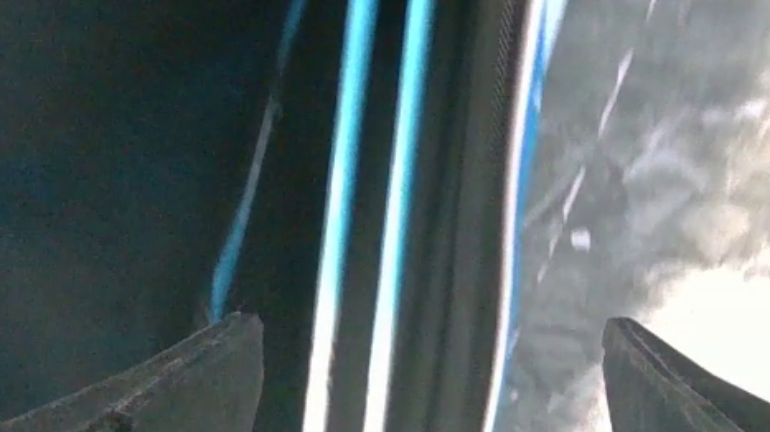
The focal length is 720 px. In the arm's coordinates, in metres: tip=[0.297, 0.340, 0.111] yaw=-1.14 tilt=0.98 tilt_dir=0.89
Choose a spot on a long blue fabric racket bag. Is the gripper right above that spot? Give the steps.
Long blue fabric racket bag: pixel (45, 17)
Spot straight below the gripper: (614, 291)
Gap right in the image ≈ -0.105 m
Gap up in the image ≈ 0.075 m
Image right, in the arm's axes = (cos(yaw), sin(yaw)) = (cos(-1.14), sin(-1.14)) = (0.418, -0.909)
Image up, in the arm's axes = (-sin(yaw), cos(yaw)) = (0.909, 0.418)
Move = gap right × image right + gap up × image up = -0.105 × (0.418, -0.909) + 0.075 × (0.909, 0.418) = (0.024, 0.127) m
Goal = tip + move = (0.297, 0.340) + (0.024, 0.127) = (0.321, 0.467) m
Length of the move = √(0.024² + 0.127²) = 0.129 m
Lined up (within 0.02 m)? 0.129 ≥ 0.02, so no
